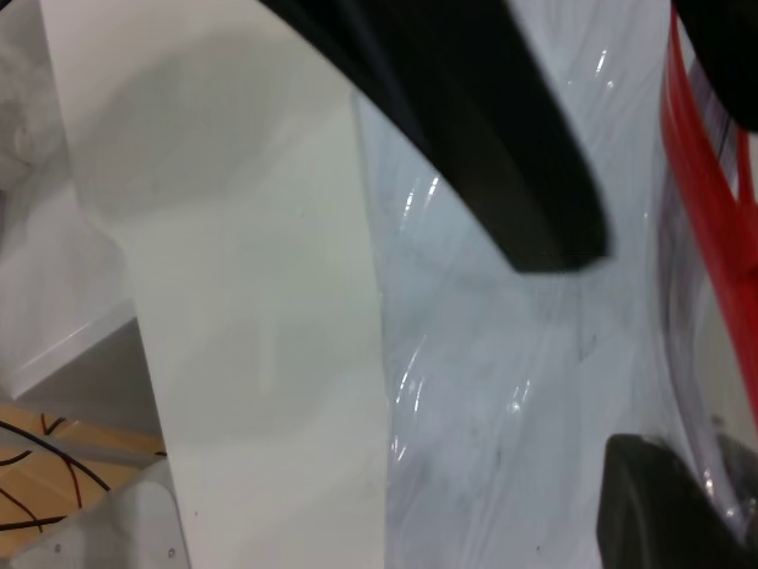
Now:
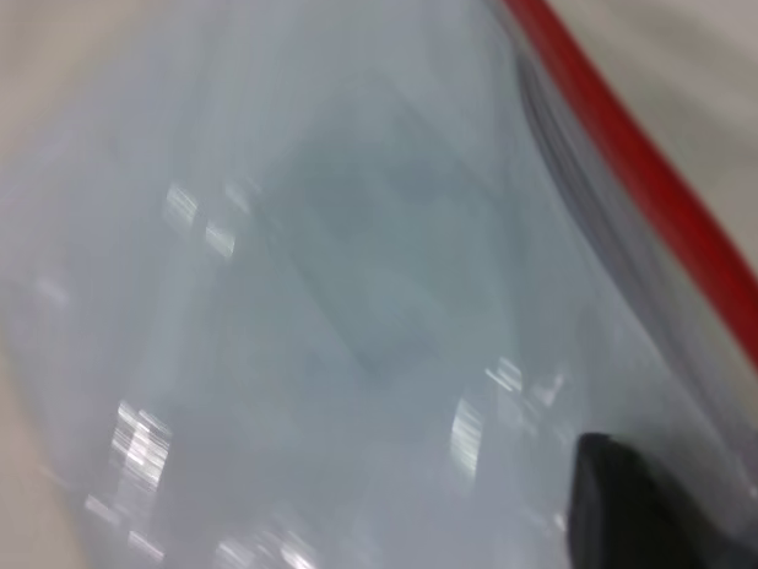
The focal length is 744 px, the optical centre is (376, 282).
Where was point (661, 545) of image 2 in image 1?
on the gripper
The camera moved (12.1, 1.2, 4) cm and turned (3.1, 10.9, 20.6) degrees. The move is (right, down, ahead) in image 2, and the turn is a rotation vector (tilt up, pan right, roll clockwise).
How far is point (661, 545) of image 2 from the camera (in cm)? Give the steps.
Match in image 1: it moves with the camera, so can't triangulate
Depth ≈ 8.8 cm
